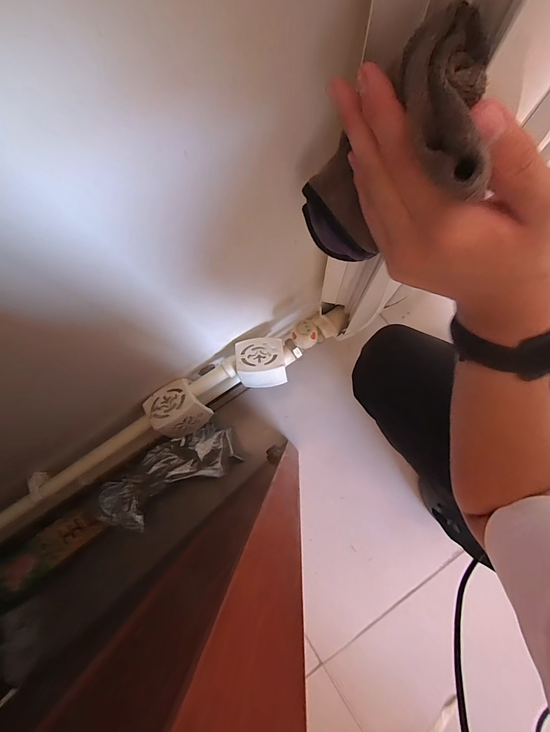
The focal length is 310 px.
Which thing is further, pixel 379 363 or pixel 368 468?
pixel 368 468

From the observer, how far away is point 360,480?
29.01 inches

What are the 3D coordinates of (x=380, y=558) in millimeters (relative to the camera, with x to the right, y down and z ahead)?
(237, 422, 686)

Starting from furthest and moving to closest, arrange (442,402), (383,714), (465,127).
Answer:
(383,714) > (442,402) > (465,127)

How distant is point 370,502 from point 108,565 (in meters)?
0.636

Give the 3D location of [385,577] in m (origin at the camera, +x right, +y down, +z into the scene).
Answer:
(0.241, 0.452, 0.670)

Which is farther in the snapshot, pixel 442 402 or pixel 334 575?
pixel 334 575

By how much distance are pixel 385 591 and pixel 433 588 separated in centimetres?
10.4

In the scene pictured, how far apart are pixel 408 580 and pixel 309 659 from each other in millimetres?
252

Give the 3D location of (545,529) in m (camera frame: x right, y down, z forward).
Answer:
(0.191, 0.115, 0.212)

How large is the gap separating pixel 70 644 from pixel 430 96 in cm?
98.6

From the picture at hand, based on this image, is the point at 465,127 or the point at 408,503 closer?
the point at 465,127

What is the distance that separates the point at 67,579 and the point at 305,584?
52.3 cm

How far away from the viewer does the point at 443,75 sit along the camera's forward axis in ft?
0.355

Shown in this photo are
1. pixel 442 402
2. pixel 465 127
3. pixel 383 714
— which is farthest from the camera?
pixel 383 714

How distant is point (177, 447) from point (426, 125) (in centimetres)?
67.5

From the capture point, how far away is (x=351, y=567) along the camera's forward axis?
2.176ft

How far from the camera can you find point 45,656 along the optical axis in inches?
25.65

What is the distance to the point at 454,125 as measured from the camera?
10.9 centimetres

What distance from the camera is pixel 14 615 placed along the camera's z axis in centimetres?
63.7

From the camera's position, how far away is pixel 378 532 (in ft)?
2.320

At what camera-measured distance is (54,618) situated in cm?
68.0

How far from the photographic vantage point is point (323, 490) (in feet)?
2.349
